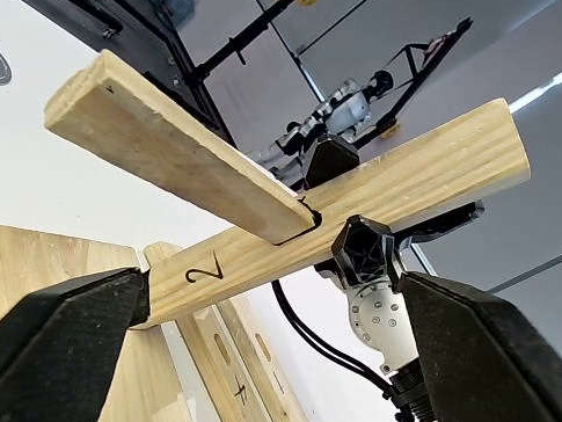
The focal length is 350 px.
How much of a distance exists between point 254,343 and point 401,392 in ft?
0.493

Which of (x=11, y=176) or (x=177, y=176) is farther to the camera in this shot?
(x=11, y=176)

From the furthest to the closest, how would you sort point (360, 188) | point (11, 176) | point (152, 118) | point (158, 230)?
point (158, 230), point (11, 176), point (360, 188), point (152, 118)

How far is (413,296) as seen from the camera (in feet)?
0.291

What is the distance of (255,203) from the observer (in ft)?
0.490

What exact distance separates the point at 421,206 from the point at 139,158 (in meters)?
0.124

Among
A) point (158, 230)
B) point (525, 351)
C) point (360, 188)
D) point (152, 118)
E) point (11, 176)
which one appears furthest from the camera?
point (158, 230)

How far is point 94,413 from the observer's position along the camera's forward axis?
0.224 feet

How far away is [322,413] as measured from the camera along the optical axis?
42.8 centimetres

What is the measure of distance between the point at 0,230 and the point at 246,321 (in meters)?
0.237

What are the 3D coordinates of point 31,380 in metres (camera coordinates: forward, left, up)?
(0.053, 0.039, -0.027)

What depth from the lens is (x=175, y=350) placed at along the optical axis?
0.914ft

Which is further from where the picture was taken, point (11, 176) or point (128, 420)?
point (11, 176)

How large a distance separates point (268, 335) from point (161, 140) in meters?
0.366

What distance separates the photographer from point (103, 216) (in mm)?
306

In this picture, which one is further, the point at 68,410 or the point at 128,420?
the point at 128,420

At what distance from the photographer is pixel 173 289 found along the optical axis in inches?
8.57

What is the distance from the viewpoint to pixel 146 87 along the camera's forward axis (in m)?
0.096

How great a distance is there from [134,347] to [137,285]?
0.155 m

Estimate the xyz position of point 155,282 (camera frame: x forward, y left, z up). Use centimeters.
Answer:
(22.5, 8.2, -4.7)

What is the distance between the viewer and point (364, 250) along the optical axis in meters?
0.159

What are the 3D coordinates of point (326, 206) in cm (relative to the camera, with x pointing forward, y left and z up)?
(18.5, -2.4, 0.2)

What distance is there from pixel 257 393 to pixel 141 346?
15.1cm
